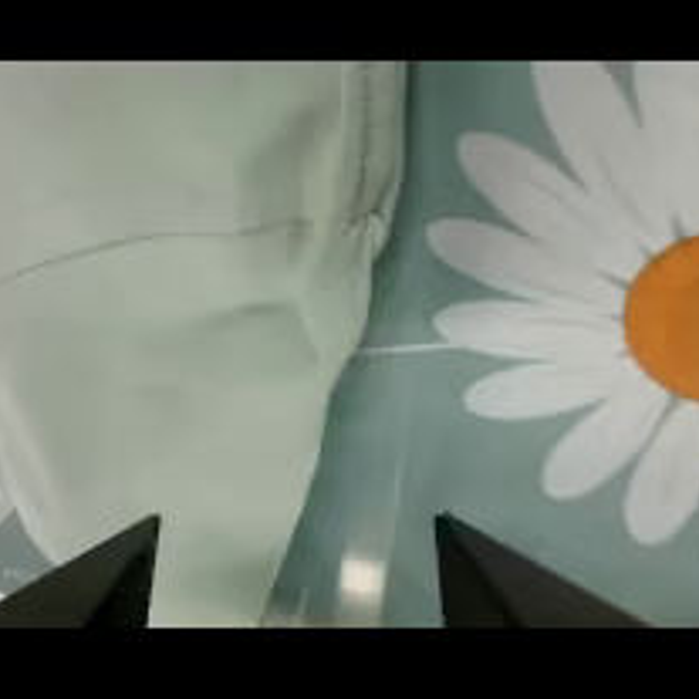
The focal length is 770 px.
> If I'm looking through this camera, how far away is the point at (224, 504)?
Somewhere near 25.3 cm.
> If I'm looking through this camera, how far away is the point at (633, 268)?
Somewhere near 15.7 cm.
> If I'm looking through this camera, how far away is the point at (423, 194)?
Somewhere near 16.8 cm.
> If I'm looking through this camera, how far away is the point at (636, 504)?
Somewhere near 18.6 cm.
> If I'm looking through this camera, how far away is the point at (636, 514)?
Somewhere near 18.7 cm.
